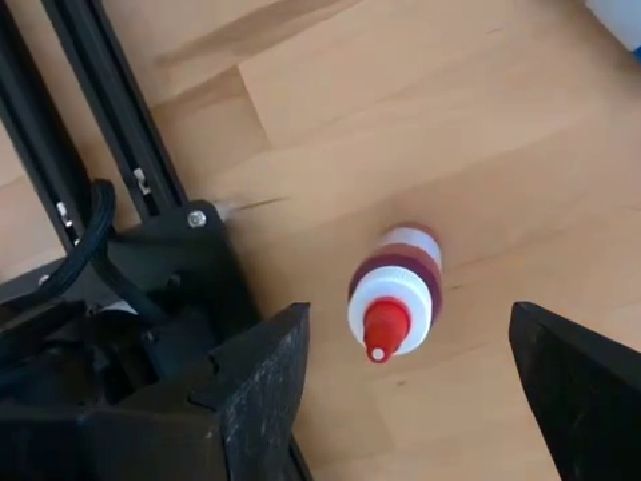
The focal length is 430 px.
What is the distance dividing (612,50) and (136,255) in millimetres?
255

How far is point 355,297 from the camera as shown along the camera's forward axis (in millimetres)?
147

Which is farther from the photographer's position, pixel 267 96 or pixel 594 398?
pixel 267 96

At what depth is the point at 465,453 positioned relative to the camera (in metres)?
0.241

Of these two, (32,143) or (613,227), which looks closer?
(613,227)

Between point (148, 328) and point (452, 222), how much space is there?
15.5 centimetres

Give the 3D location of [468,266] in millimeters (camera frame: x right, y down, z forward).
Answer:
(77, 14, 220)

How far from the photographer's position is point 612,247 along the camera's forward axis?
20.1 cm

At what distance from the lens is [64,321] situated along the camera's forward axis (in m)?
0.160

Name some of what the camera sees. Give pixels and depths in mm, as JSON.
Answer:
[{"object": "red bottle", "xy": [394, 290], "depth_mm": 141}]

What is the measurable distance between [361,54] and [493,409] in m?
0.202

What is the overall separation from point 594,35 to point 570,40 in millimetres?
10

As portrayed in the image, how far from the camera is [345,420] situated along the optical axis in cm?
25.5

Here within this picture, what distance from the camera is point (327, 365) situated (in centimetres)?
25.0

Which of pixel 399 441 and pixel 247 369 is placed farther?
pixel 399 441

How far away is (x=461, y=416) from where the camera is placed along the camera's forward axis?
0.776ft

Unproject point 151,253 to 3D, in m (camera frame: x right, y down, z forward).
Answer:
(-0.088, 0.007, 0.236)

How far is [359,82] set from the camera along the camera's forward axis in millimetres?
217
